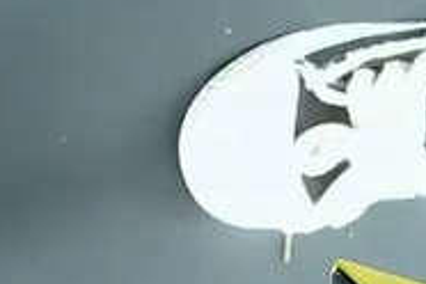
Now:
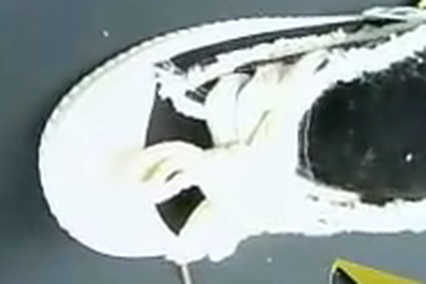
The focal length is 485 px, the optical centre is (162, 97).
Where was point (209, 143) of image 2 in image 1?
[352, 124]
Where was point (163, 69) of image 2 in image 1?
[303, 65]
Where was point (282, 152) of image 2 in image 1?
[412, 129]
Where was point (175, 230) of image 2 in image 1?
[314, 199]
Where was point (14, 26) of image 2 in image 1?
[145, 19]
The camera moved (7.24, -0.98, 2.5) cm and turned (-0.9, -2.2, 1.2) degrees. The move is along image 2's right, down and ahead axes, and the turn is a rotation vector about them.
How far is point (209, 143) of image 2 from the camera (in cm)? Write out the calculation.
In image 1: (352, 124)
Lens distortion: too large to triangulate
Depth by eye ≈ 17.4 cm
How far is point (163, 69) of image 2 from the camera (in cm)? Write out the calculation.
In image 1: (303, 65)
Lens distortion: too large to triangulate
Depth by eye ≈ 19.2 cm
